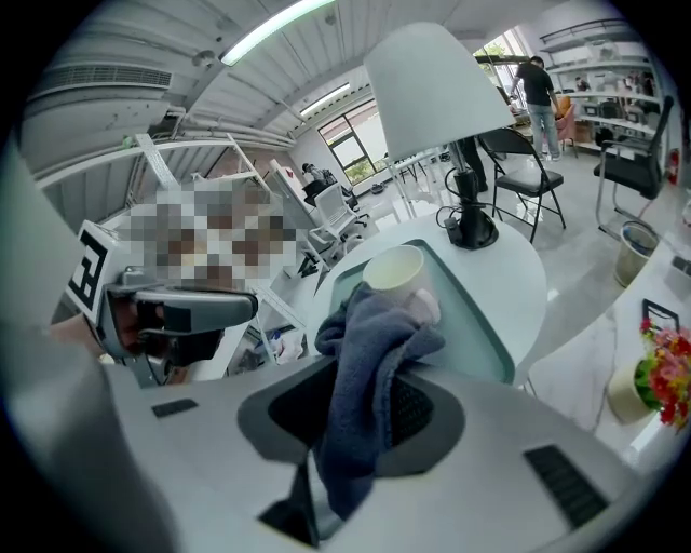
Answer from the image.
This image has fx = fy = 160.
Find the distance between the surface at (x=474, y=290) and the camera. No need to be exact. approx. 0.21 meters
depth of the surface at (x=219, y=172)
No need to be exact. approx. 1.64 meters
I'd like the distance from the camera to the surface at (x=395, y=133). No need to be exact. approx. 0.18 meters
What distance separates the surface at (x=406, y=198) from the camera? No need to be exact. approx. 2.58 meters
